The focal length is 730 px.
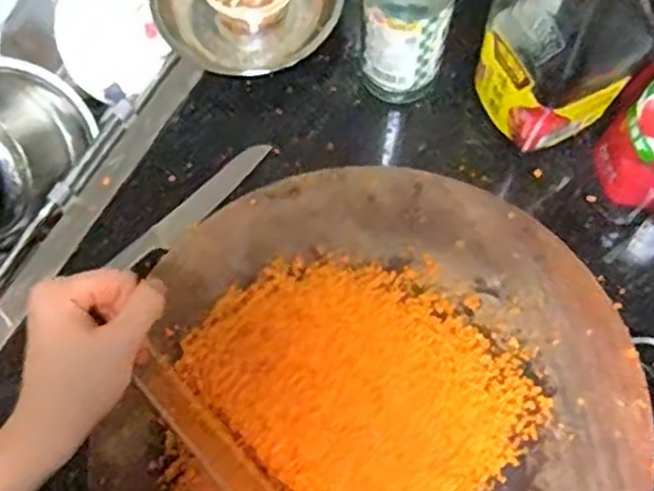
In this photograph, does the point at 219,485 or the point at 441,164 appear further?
the point at 441,164

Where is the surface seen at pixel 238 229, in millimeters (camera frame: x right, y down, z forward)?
(-60, -10, 494)

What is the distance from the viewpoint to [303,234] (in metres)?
0.493

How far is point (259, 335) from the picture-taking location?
18.04 inches

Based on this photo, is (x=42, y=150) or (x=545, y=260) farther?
(x=42, y=150)

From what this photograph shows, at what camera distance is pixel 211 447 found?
43.6cm

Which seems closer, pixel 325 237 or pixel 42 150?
pixel 325 237

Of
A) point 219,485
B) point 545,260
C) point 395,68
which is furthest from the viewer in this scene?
point 395,68

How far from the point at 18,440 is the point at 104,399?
0.043 meters

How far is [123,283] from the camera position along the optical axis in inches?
14.72

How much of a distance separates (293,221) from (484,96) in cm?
17.0

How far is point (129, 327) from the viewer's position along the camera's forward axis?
1.191ft

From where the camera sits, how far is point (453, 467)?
0.431m

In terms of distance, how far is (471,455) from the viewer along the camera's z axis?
434 millimetres

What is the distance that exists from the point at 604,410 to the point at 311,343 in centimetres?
18.8

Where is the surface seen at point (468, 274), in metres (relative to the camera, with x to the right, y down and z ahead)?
(0.093, 0.020, 0.479)

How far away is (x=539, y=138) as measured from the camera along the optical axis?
52.1cm

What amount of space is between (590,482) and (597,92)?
0.248 m

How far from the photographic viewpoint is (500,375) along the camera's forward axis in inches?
17.86

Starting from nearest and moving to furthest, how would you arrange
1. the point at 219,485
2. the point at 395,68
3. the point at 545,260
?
the point at 219,485 → the point at 545,260 → the point at 395,68

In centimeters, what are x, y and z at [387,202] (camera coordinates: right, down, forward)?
(4.2, -2.9, 49.8)

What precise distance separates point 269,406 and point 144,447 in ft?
0.264
